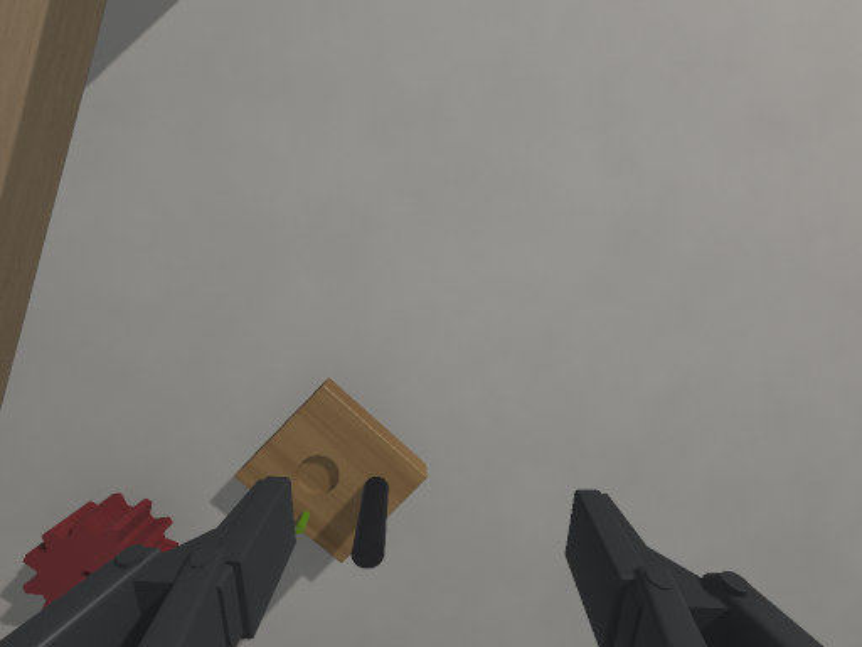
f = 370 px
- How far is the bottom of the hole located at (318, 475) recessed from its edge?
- ~4mm
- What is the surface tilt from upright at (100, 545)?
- ~89 degrees
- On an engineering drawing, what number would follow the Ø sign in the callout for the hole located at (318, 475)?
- ~20mm
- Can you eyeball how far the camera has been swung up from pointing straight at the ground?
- ~8 degrees
